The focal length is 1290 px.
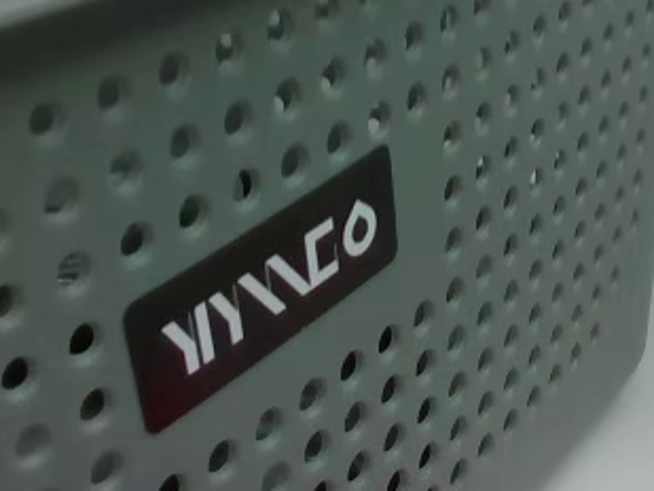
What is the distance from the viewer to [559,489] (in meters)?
0.31

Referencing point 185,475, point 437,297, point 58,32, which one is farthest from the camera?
point 437,297

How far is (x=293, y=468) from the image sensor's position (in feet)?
0.68

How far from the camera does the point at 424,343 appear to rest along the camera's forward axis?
23.1 centimetres

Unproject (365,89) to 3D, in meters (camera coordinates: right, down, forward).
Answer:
(0.006, -0.024, 0.196)

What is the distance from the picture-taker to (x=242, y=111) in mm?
176

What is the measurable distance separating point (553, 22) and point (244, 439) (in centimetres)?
10.0

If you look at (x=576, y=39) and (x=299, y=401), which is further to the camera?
(x=576, y=39)

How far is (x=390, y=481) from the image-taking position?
0.24 meters

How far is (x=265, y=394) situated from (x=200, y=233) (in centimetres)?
3.3

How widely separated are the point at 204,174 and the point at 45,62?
33 millimetres

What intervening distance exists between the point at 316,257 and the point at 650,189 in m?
0.14

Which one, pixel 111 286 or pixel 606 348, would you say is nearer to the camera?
pixel 111 286

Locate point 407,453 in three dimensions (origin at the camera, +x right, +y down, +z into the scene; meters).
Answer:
(0.015, 0.038, 0.235)

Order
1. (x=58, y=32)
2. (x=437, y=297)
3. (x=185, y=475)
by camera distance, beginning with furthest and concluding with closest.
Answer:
(x=437, y=297), (x=185, y=475), (x=58, y=32)

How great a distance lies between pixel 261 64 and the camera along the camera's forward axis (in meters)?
0.18

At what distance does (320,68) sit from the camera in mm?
186

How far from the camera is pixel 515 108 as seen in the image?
0.24 metres

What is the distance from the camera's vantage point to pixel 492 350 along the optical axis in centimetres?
25.3

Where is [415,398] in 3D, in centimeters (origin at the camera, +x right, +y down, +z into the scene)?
(1.6, 2.8, 23.2)

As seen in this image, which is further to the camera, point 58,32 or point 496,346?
point 496,346

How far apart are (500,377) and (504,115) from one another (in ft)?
0.18
